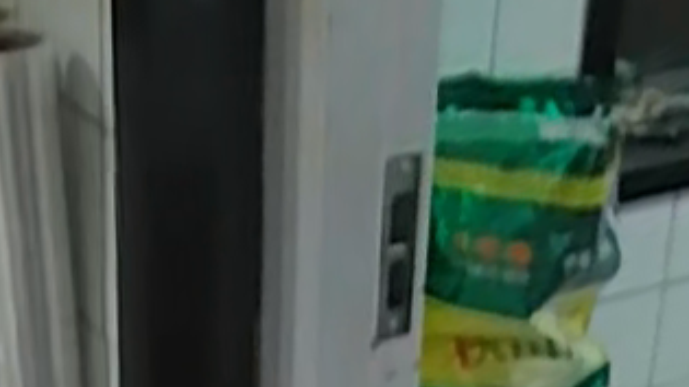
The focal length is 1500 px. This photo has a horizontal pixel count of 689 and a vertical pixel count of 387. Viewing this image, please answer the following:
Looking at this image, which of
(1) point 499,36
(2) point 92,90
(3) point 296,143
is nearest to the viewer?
(2) point 92,90

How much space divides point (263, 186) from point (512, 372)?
1.323 feet

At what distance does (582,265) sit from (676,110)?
39.8 centimetres

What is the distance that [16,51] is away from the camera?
782mm

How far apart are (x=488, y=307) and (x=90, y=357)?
15.65 inches

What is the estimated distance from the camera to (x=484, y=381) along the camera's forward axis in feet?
4.046

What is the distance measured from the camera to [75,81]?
2.603 feet

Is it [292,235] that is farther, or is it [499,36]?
[499,36]

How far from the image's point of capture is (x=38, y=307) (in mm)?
892

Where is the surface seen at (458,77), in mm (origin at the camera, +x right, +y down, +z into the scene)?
(88, -89, 1169)

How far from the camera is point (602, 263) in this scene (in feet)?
3.989

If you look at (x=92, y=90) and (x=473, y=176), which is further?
(x=473, y=176)

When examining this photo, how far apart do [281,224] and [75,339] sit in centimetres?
14.9

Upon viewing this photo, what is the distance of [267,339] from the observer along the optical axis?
36.52 inches

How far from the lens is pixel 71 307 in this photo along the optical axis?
91.1 centimetres

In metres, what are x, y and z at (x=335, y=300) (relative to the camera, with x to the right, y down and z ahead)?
(-0.005, 0.064, 0.890)

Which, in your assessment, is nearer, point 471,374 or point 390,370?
point 390,370

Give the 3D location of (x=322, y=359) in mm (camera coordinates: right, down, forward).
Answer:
(-13, 101, 904)

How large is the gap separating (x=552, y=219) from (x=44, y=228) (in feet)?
1.442

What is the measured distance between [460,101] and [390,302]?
36.3cm

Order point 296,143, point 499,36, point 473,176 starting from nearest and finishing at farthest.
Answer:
1. point 296,143
2. point 473,176
3. point 499,36

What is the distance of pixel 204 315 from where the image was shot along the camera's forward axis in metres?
0.963

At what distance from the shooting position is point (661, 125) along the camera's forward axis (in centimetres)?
152.4
